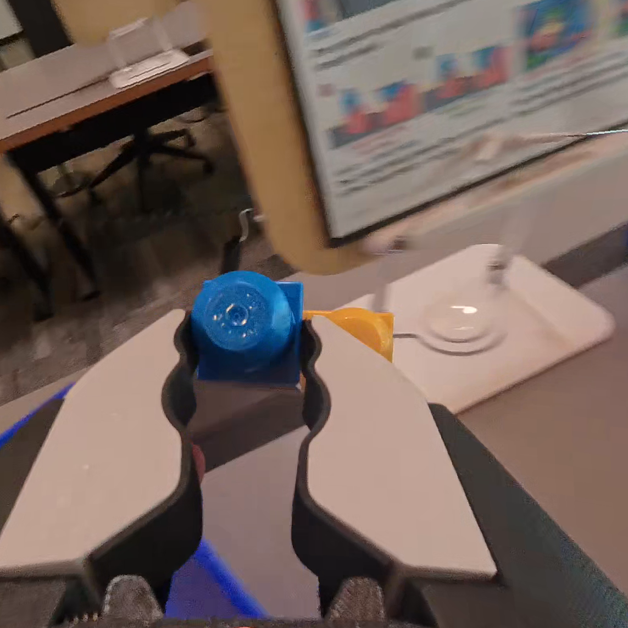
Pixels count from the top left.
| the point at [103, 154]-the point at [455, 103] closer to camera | the point at [455, 103] |
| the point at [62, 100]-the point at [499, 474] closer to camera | the point at [499, 474] |
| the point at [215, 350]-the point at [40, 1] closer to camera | the point at [215, 350] |
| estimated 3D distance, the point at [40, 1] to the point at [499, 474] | 248 cm |
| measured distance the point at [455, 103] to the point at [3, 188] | 310 cm |
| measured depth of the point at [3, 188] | 257 cm |
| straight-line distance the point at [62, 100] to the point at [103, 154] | 149 cm |
